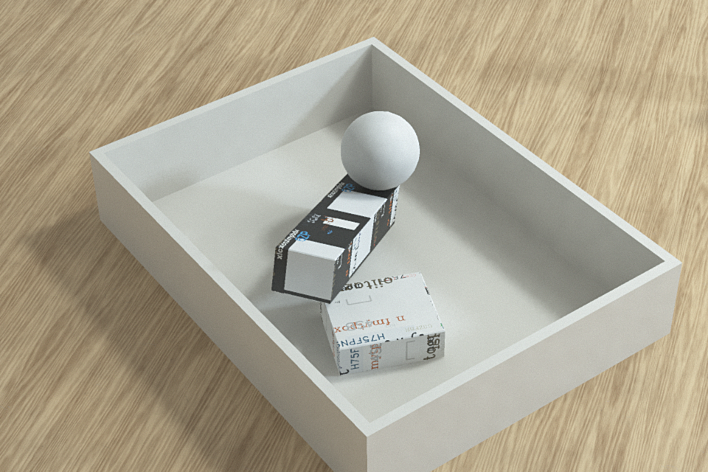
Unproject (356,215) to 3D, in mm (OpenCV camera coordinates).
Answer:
(2, -16, 1185)

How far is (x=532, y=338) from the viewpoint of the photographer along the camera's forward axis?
1.06m

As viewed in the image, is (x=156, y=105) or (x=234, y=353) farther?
(x=156, y=105)

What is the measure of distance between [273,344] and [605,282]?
0.30 metres

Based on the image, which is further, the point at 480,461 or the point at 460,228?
the point at 460,228

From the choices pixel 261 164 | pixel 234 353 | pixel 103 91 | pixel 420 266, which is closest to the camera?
pixel 234 353

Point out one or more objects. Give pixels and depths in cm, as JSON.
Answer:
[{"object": "box", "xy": [383, 324], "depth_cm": 113.9}]

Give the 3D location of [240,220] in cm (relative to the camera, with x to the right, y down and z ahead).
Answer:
(-9.9, -1.3, 128.3)

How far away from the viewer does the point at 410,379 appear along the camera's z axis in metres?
1.13

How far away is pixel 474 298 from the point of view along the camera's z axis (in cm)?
120.3

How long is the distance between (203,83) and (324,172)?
194 mm

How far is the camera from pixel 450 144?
1320 mm

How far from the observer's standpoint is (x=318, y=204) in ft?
3.93

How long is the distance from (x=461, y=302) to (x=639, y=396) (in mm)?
167

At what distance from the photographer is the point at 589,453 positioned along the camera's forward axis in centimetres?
107.7

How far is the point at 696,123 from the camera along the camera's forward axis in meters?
1.39

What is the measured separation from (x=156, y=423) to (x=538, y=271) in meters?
0.34

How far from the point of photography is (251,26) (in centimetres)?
153.1
